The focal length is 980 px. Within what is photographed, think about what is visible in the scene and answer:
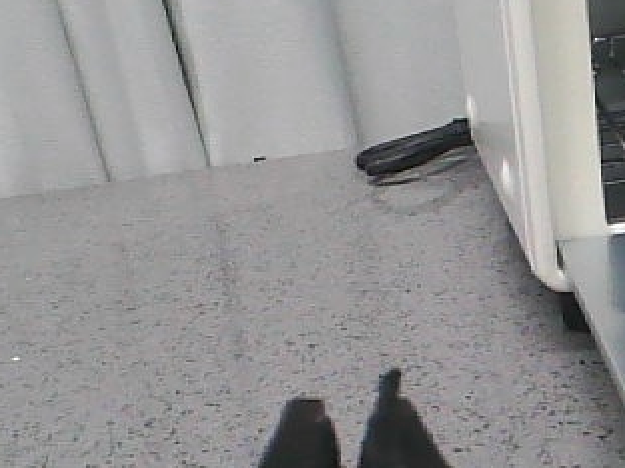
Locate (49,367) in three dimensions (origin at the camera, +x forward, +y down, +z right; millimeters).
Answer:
(428, 56, -112)

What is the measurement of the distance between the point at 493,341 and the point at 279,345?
0.088 meters

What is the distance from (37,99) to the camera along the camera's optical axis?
0.681 meters

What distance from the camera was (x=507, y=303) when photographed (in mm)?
405

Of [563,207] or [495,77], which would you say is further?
[495,77]

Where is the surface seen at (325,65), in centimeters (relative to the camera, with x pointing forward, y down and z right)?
(66.4, -11.5, 0.9)

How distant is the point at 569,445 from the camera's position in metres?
0.307

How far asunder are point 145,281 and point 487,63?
0.213 metres

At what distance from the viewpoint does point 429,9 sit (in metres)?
0.662

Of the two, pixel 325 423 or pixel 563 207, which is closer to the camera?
pixel 325 423

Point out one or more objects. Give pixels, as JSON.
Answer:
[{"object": "black power cord", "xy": [411, 153]}]

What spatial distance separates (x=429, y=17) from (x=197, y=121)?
175mm

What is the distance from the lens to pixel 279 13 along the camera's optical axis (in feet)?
2.131

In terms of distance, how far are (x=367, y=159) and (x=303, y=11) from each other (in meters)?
0.120

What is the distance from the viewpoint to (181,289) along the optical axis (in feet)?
1.593

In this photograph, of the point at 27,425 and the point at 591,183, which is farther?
the point at 27,425

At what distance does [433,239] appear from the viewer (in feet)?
1.600

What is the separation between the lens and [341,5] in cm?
66.6
